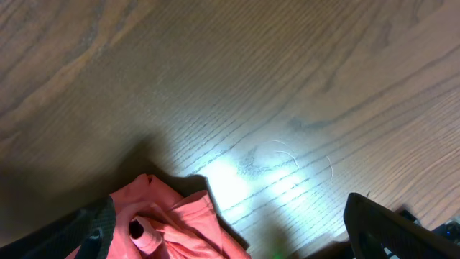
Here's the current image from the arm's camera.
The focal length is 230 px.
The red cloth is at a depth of 25.1 centimeters.
